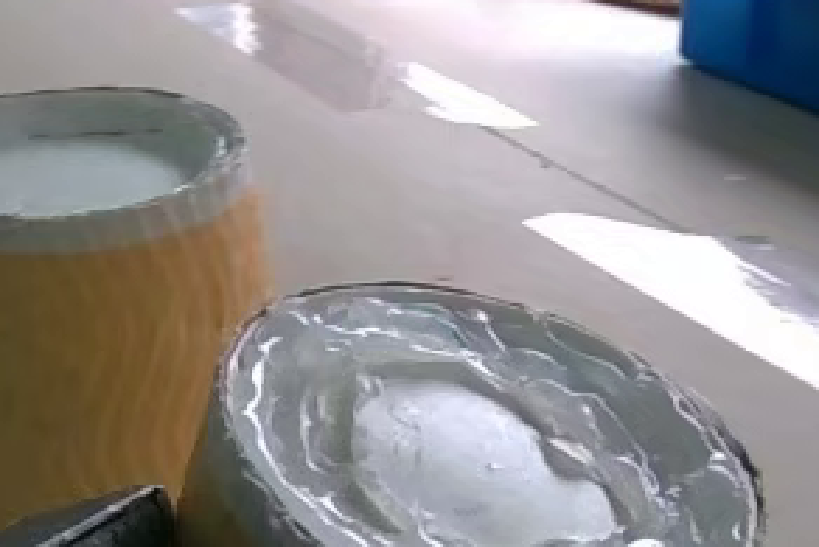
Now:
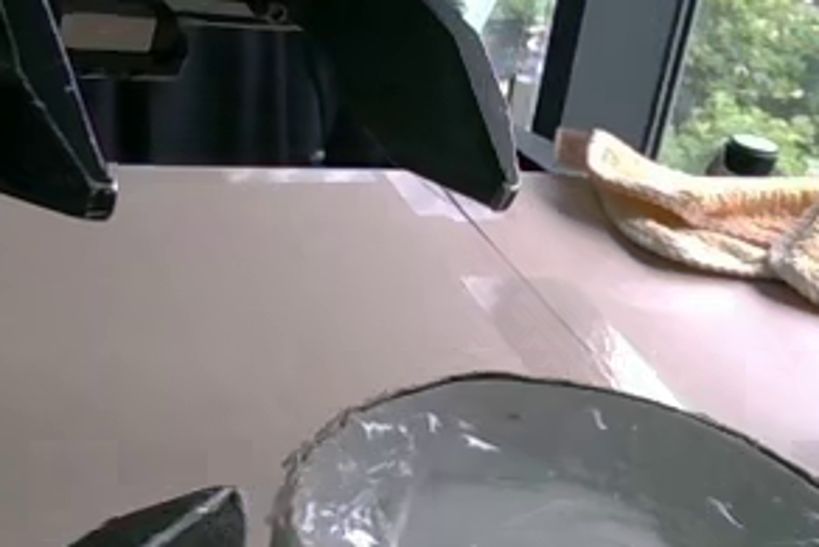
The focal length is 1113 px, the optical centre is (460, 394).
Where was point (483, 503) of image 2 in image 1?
moved
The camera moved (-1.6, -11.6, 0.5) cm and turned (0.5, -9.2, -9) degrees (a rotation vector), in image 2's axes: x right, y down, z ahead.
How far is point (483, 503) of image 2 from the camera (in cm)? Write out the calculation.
Same point in image 1: it moved, so can't triangulate
Depth ≈ 9.6 cm
